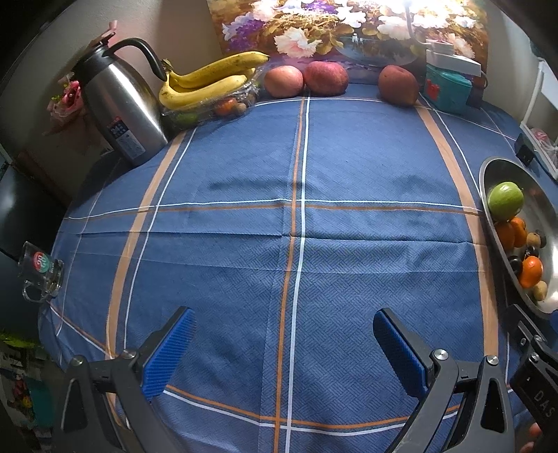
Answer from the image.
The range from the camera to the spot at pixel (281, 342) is 0.166 m.
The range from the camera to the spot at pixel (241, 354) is 0.166 m.
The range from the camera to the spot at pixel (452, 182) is 0.194 m.
